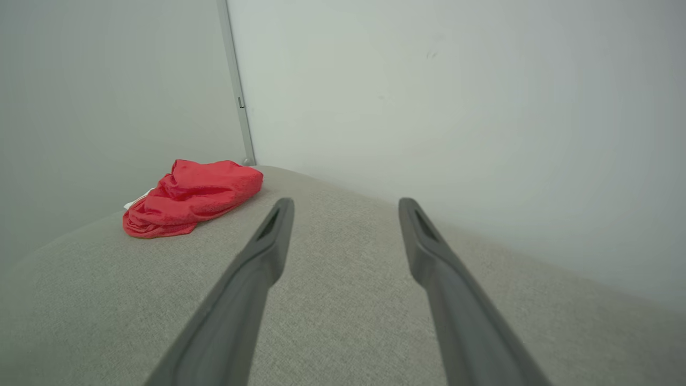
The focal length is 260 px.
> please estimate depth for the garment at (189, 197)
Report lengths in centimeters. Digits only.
42.8
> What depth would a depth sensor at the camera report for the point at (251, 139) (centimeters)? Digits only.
100.6
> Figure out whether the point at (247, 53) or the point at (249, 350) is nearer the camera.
point at (249, 350)
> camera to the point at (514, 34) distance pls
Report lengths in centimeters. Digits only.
42.0
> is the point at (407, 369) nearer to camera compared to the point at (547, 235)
Yes.
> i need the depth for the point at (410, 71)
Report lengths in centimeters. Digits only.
54.4
